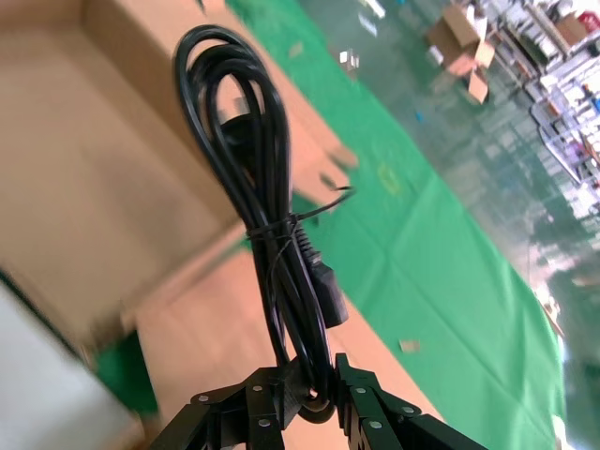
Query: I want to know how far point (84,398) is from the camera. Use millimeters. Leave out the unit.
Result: 204
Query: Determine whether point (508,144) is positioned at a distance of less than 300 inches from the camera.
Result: yes
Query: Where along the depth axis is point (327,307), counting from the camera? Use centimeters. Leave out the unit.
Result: 14.9
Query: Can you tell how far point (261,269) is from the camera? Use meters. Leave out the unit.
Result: 0.142
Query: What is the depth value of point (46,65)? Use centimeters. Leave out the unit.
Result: 28.9
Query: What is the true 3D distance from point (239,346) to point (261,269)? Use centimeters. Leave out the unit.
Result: 12.4
